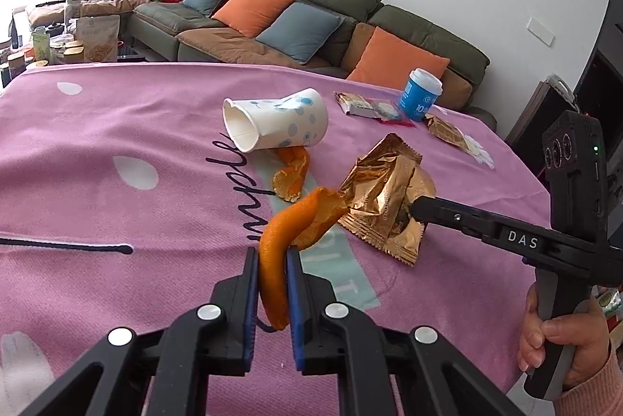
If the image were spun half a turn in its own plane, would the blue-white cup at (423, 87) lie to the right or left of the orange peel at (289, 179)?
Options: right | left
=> left
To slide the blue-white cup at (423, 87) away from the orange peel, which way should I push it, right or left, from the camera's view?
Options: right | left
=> right
